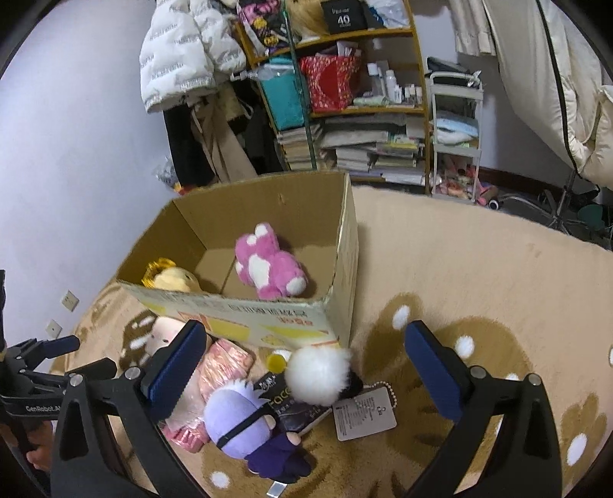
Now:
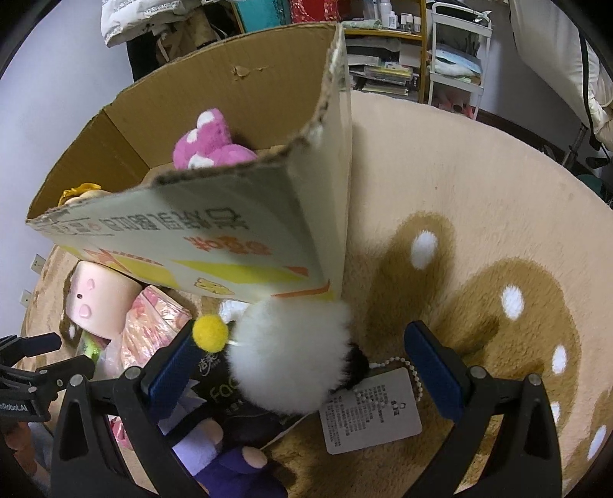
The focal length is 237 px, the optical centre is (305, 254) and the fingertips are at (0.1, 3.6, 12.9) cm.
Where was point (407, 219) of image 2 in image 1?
[392, 298]
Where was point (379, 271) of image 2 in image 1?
[372, 331]
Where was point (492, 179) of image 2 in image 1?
[461, 258]
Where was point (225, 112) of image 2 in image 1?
[273, 225]
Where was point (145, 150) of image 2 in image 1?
[204, 236]
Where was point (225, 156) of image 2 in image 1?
[278, 261]
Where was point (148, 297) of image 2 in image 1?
[223, 346]
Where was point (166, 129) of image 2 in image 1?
[223, 225]
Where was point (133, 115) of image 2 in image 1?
[197, 210]
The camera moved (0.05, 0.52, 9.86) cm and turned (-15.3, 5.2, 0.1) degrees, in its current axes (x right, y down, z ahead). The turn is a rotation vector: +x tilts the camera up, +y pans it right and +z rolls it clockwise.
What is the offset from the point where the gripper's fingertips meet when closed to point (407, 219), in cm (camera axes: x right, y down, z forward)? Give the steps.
Match in image 1: (392, 298)
Lens distortion: small
Corrected for the turn = (392, 298) rotated by (15.3, -5.2, -0.1) degrees = (367, 234)
Shift in x = 367 - 407 = -40 px
Pixels from centre = 367 - 305 = 62 px
Depth = (focal length · move right - pixels from centre · move ahead) / shift = (237 · 0.05 - 62 · 9.86) / (-40) = (11.85 - 611.32) / (-40) = -599.47 / (-40) = 15.0 cm
Right of the camera ≈ 7.0 cm
Down from the camera ≈ -2.4 cm
Offset = (right, down, depth) - fingertips = (7.0, -2.4, 15.0) - (0.1, 3.6, 12.9) = (6.9, -6.0, 2.1) cm
Between the fingers? no
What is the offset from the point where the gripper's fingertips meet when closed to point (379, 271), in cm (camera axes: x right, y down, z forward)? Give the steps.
Match in image 1: (372, 331)
Lens distortion: too large to triangulate
Estimated depth ≈ 13.8 cm
Right of the camera ≈ 4.5 cm
Down from the camera ≈ 1.0 cm
Offset = (right, down, depth) - fingertips = (4.5, 1.0, 13.8) - (0.1, 3.6, 12.9) = (4.4, -2.6, 0.9) cm
Between the fingers? no
